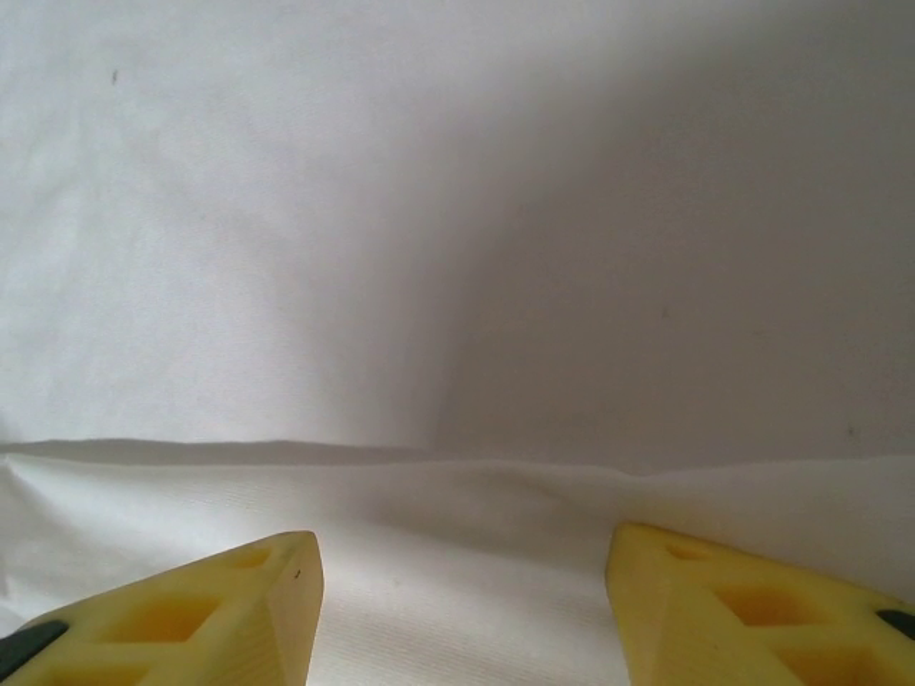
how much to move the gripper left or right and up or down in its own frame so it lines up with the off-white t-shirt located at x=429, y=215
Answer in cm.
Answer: 0.7 centimeters left / 5.0 centimeters up
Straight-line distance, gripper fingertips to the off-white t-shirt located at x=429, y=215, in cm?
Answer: 6.0 centimeters
